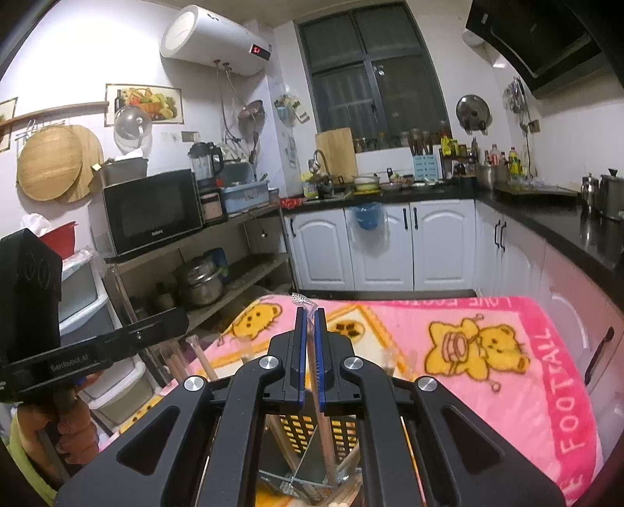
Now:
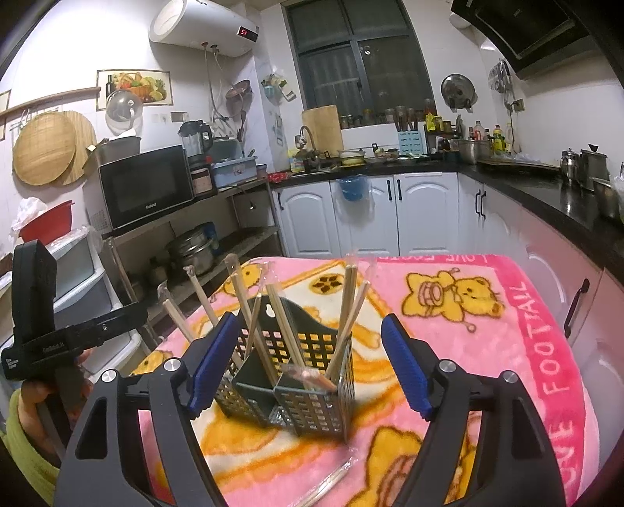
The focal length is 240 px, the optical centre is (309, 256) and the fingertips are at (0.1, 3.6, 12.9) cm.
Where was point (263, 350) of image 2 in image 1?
[279, 432]
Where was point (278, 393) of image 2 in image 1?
[296, 483]
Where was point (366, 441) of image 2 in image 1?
out of view
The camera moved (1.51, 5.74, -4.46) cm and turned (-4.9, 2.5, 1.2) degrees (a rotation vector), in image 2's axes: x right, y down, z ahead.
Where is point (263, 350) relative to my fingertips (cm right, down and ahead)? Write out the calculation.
Same point in image 1: (279, 432)
Lens distortion: too large to triangulate
Estimated depth ≈ 25.9 cm
Right of the camera ≈ -5.3 cm
Down from the camera ≈ 10.8 cm
From the fingertips = (right, down, depth) - fingertips = (-5.3, 10.8, 25.9) - (0.1, 3.6, 12.9) = (-5.4, 7.2, 13.0) cm
Between the fingers? no
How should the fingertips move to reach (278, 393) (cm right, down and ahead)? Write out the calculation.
Same point in image 1: (296, 483)
Lens distortion: too large to triangulate
Estimated depth ≈ 19.7 cm
Right of the camera ≈ -2.9 cm
Down from the camera ≈ 12.8 cm
From the fingertips = (right, down, depth) - fingertips = (-2.9, 12.8, 19.7) - (0.1, 3.6, 12.9) = (-3.0, 9.2, 6.8) cm
Between the fingers? no
